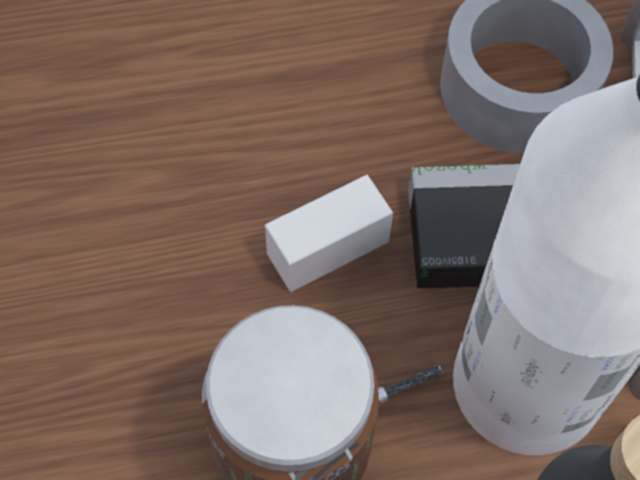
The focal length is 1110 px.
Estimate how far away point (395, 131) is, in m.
0.726
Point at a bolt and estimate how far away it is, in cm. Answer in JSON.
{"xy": [408, 383], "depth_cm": 64.0}
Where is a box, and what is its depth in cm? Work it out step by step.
Position in the image: (328, 232)
Endpoints: (272, 261), (386, 203)
Size in the image = √((386 - 272)² + (261 - 203)²) = 128 px
Actual size ≈ 7.7 cm
Distance from the camera = focal length · actual size / size in the image = 1110 · 7.7 / 128 = 66.8 cm
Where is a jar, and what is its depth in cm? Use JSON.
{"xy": [290, 398], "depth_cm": 53.7}
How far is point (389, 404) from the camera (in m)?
0.642
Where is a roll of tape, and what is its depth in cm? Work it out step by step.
Position in the image: (529, 24)
Endpoints: (441, 77), (607, 77)
Size in the image = 607 - 441 = 166 px
Actual size ≈ 10.4 cm
Distance from the camera = focal length · actual size / size in the image = 1110 · 10.4 / 166 = 69.5 cm
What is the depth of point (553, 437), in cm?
59.9
